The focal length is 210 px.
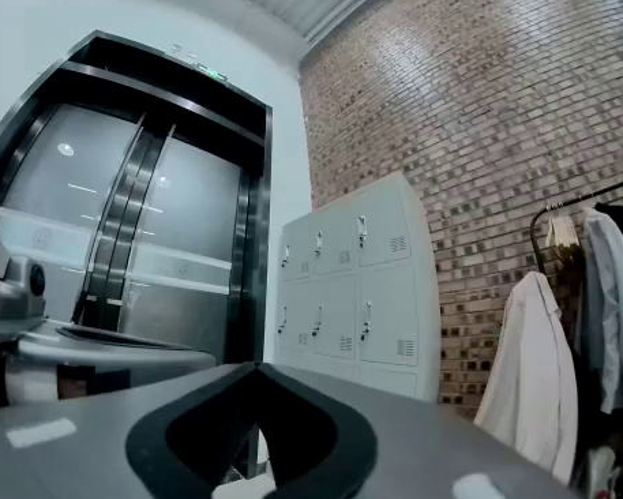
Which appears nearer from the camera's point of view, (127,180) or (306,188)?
(127,180)

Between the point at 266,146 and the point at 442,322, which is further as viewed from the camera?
the point at 266,146

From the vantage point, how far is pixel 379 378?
81.3 cm

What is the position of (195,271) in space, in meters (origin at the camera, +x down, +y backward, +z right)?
(0.144, -1.204, -0.757)

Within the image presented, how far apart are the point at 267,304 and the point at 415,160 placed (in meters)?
1.46

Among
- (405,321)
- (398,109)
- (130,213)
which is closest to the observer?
(405,321)

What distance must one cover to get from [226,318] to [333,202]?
104.3cm

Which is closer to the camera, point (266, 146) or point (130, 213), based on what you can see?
point (130, 213)

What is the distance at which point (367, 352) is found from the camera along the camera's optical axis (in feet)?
2.93

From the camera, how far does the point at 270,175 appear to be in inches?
65.89

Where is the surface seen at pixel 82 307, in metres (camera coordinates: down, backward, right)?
(0.285, -0.616, -1.142)

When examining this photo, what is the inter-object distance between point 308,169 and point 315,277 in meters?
1.39

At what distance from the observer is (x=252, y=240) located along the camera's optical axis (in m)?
1.48

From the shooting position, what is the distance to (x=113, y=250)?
2.745 feet

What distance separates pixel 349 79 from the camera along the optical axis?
6.865 ft

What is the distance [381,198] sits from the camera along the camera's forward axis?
107.1cm

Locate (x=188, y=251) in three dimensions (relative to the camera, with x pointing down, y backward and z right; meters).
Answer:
(0.005, -1.202, -0.806)

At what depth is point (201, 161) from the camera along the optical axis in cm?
144.5

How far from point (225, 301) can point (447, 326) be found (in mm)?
1383

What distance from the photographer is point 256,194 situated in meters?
1.62

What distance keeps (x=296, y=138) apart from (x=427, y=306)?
2107 millimetres

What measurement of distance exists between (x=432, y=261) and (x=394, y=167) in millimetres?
770

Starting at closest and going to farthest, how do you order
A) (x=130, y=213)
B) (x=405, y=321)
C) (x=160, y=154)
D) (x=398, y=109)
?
(x=405, y=321) < (x=130, y=213) < (x=160, y=154) < (x=398, y=109)
